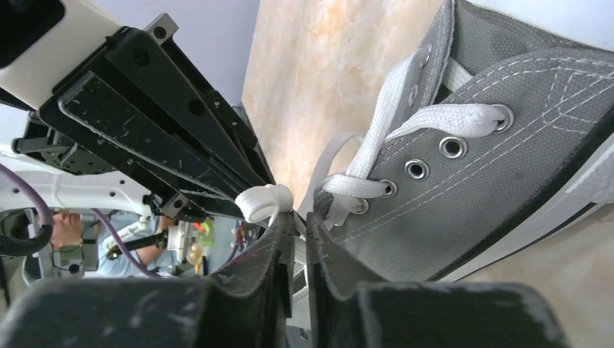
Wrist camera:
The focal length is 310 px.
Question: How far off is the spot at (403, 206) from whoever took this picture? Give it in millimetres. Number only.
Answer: 131

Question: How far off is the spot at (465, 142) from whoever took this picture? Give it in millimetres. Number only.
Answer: 107

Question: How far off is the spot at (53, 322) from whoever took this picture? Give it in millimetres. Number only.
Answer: 31

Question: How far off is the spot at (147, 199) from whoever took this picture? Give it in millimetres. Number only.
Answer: 427

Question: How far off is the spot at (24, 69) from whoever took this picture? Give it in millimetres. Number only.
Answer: 132

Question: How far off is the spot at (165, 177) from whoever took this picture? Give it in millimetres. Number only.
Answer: 180

